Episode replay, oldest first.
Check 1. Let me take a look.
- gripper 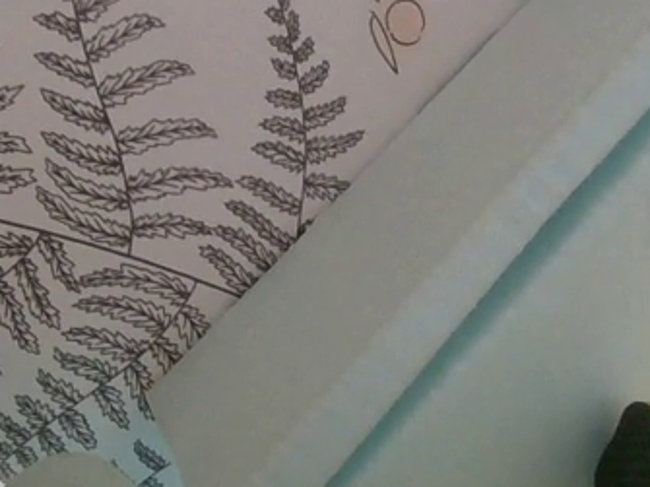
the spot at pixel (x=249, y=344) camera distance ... 10.5 cm
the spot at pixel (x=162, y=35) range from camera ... 10.4 cm
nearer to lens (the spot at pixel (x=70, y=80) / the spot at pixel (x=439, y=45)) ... The spot at pixel (x=70, y=80)
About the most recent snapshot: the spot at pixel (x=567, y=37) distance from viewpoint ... 10.6 cm
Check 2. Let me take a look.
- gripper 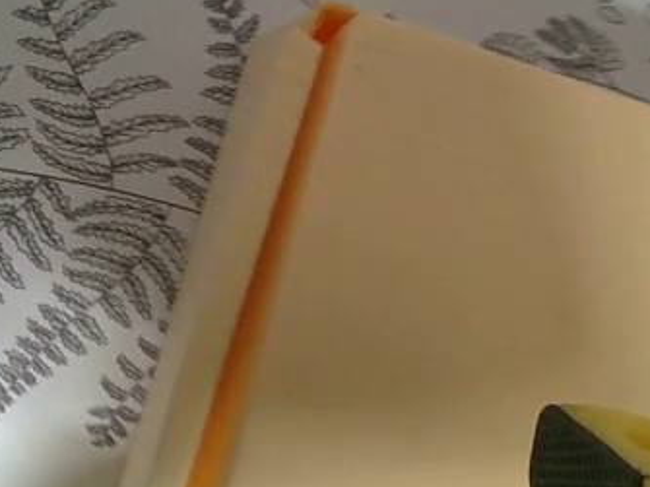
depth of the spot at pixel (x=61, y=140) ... 13.3 cm
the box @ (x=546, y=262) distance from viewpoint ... 12.4 cm
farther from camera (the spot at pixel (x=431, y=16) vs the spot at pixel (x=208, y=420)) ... The spot at pixel (x=431, y=16)
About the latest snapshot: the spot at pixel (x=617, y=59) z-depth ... 16.1 cm
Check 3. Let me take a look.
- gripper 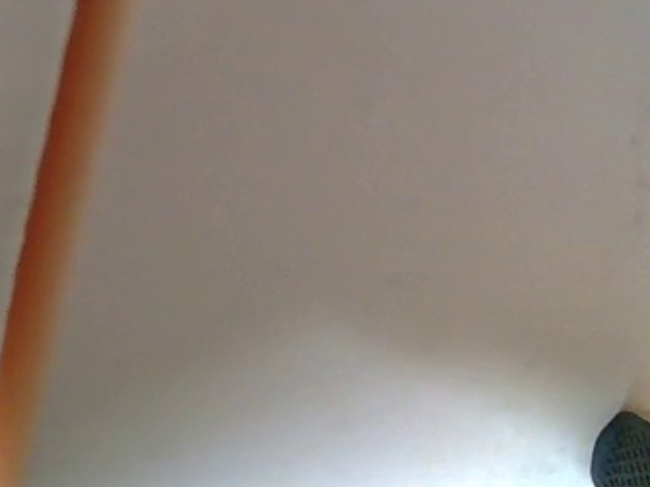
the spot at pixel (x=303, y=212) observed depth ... 8.8 cm
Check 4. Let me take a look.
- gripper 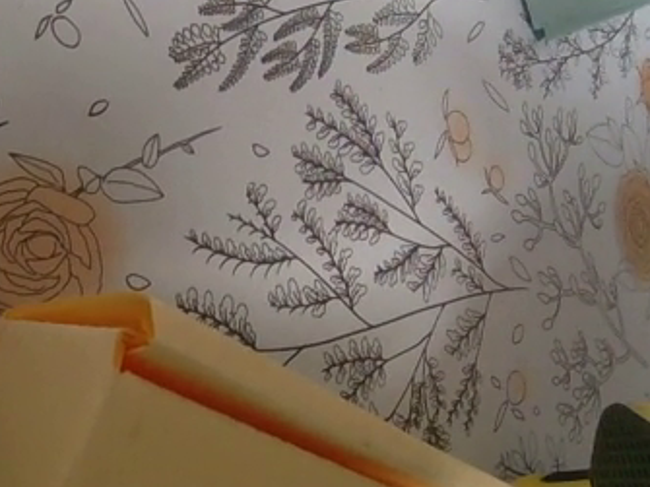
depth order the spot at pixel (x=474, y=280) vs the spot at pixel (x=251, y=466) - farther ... The spot at pixel (x=474, y=280)
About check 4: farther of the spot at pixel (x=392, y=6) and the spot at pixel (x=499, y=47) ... The spot at pixel (x=499, y=47)
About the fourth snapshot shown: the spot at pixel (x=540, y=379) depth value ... 21.7 cm
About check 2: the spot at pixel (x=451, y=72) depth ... 11.1 cm
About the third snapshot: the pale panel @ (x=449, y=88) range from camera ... 8.7 cm
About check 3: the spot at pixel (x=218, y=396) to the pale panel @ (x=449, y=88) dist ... 4.7 cm
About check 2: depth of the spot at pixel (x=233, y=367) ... 11.4 cm
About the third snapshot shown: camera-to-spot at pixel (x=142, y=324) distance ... 8.8 cm
